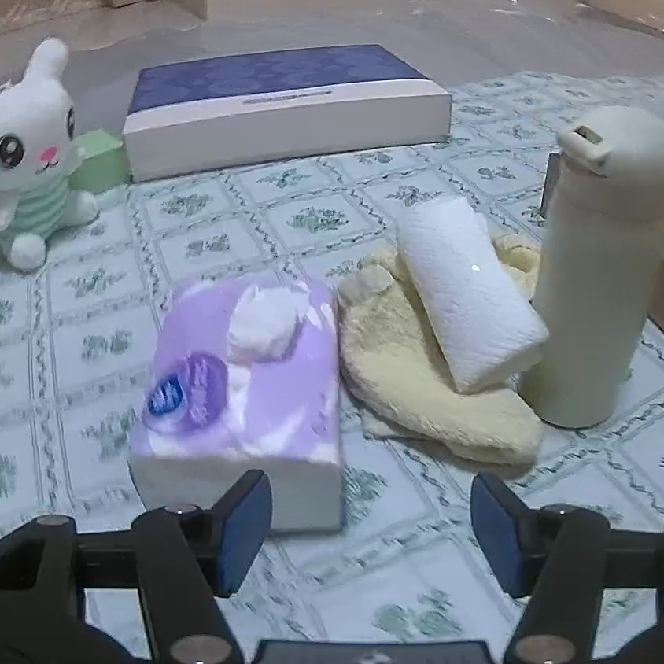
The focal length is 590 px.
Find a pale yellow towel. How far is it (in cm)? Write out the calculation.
Position in the image: (396, 369)
Opposite edges: (341, 284), (493, 462)
Apparent span = sqrt((493 - 341)^2 + (462 - 284)^2) = 234 px
Actual span ≈ 13.9 cm
Depth = focal length * actual span / apparent span = 590 * 13.9 / 234 = 35.0 cm
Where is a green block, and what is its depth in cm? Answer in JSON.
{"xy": [103, 170], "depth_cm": 54.6}
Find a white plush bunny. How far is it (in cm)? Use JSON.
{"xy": [20, 152], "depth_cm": 39.6}
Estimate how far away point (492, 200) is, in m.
0.544
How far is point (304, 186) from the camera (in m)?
0.557
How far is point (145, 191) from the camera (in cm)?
55.6
